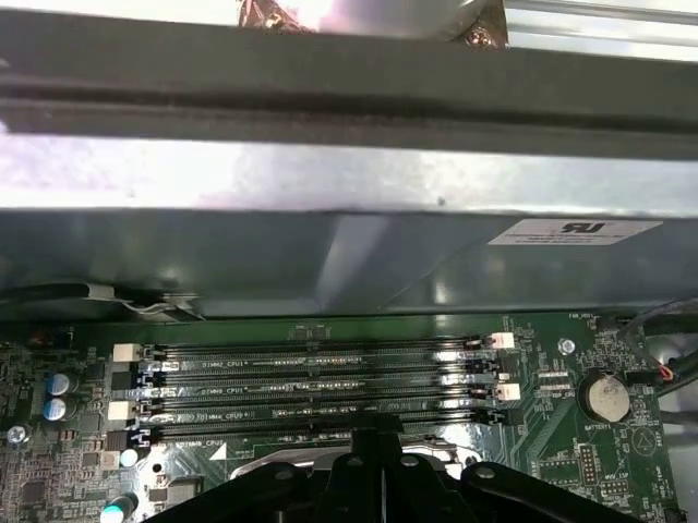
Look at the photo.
Operator: How far does the camera sit from pixel (405, 330)?
Robot: 192 mm.
Operator: Which one is closer to the lens, pixel (61, 341) or pixel (474, 256), in this image?
Robot: Pixel (474, 256).
Operator: how far apart pixel (215, 425) and pixel (128, 390)
Robot: 37 mm.
